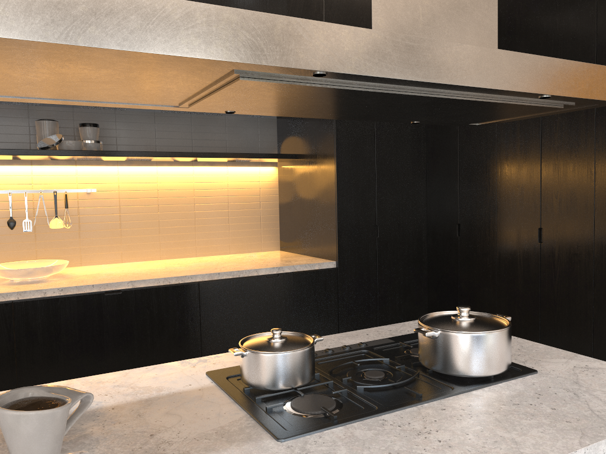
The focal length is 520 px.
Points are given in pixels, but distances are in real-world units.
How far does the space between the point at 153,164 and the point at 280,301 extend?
1588mm

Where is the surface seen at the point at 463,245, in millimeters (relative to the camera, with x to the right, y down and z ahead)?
(1239, 140, 4063)

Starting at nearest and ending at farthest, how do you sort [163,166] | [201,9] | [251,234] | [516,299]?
[201,9], [516,299], [163,166], [251,234]

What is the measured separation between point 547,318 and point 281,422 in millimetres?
2793

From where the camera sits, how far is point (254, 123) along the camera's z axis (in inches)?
186

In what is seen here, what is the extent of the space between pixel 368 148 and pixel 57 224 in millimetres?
2452

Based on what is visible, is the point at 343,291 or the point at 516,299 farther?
the point at 343,291

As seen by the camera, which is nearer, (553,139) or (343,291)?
(553,139)

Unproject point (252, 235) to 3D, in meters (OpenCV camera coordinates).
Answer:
(-0.45, 0.08, 4.77)

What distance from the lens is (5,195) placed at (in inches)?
151

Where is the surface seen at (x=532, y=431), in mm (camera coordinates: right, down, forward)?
(494, 440, 1131)

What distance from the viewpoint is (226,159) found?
4.40m

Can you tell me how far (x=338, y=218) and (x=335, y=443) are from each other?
2952mm

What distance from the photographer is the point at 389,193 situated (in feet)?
13.8

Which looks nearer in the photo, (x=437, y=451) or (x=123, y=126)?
(x=437, y=451)

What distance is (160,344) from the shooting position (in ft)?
11.1

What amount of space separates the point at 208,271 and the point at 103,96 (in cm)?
257

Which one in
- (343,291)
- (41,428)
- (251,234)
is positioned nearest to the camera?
(41,428)

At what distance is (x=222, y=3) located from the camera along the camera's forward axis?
137 inches

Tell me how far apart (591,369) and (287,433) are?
937 millimetres

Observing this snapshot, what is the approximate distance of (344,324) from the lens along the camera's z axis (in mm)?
4063

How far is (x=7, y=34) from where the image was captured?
2.42 ft

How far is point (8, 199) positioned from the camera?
384 cm
